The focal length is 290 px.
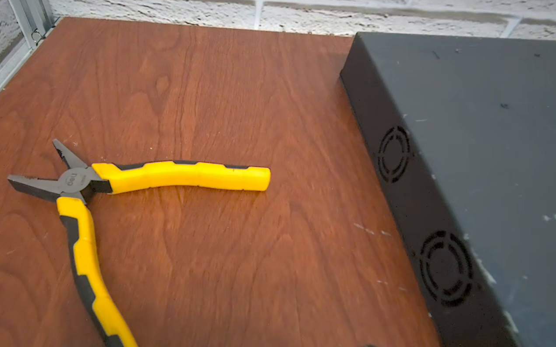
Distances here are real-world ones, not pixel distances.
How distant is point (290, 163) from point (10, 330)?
208mm

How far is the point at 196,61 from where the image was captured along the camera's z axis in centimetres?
32.4

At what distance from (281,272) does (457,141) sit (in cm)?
13.7

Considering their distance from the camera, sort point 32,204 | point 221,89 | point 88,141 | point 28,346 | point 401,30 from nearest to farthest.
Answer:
point 28,346
point 32,204
point 88,141
point 221,89
point 401,30

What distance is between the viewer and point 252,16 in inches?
15.71

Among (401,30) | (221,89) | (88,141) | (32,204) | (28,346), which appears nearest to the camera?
(28,346)

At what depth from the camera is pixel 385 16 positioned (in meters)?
0.421

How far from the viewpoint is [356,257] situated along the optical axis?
20.0 cm

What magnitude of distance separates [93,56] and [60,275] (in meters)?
0.248

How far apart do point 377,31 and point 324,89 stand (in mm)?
166

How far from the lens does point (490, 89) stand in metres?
0.263

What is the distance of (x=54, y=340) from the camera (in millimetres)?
130

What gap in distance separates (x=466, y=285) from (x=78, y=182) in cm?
22.8

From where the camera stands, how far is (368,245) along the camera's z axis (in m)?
0.207

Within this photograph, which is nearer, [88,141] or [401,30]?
[88,141]

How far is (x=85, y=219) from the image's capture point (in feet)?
0.530

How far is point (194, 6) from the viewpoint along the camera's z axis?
1.255 ft

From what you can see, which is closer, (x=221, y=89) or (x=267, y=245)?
(x=267, y=245)

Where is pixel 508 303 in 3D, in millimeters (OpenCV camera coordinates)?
(97, 53, 147)

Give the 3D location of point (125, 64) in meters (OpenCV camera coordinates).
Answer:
(-0.166, -0.110, 0.299)

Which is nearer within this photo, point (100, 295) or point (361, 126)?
point (100, 295)

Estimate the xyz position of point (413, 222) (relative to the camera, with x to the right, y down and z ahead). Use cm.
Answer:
(8.1, 2.9, 20.2)

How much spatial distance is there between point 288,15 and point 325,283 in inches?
13.20
